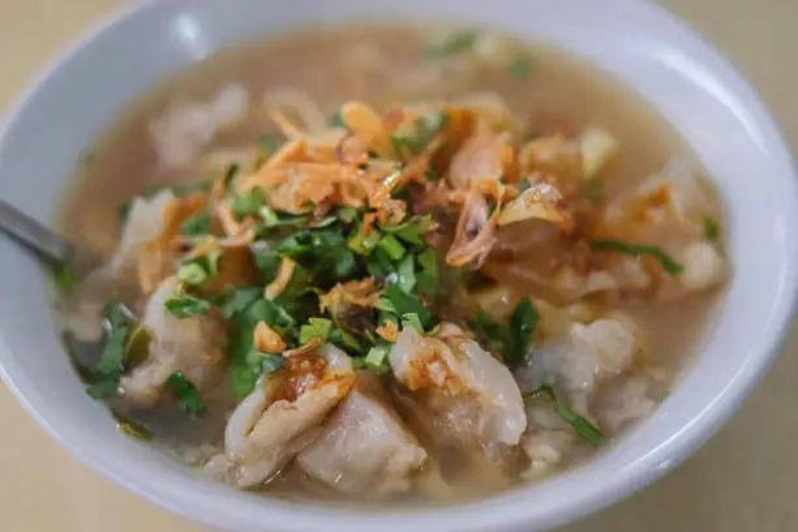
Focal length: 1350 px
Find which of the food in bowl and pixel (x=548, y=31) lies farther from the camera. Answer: pixel (x=548, y=31)
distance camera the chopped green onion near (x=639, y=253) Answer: roughly 29.5 cm
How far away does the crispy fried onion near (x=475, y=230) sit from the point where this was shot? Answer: roughly 27.7 cm
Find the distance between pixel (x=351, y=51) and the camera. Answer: roughly 35.6 cm
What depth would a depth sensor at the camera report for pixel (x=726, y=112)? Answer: roughly 30.3 cm
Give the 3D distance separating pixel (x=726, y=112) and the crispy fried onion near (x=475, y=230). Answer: roughly 6.9 cm
